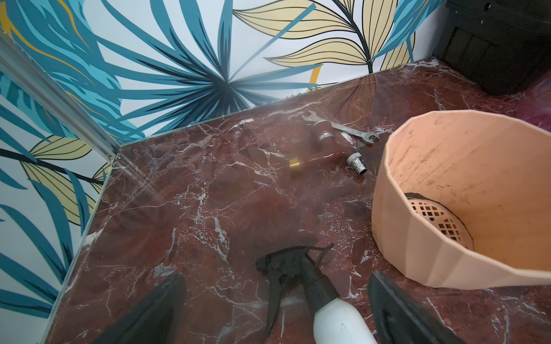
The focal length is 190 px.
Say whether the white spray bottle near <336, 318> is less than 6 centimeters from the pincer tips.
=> No
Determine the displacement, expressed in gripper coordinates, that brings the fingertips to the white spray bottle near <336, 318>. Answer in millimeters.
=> 53 millimeters right, 95 millimeters down, 33 millimeters forward
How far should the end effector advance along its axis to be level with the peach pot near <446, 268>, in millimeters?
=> 31 millimeters
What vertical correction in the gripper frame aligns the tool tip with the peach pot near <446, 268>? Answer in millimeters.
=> 33 millimeters down
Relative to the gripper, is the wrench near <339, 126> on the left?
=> No
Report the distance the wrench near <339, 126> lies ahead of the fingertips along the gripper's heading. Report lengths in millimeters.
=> 297 millimeters
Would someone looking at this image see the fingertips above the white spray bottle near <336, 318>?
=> Yes
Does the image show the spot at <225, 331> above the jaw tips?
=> No
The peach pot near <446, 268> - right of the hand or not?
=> Yes
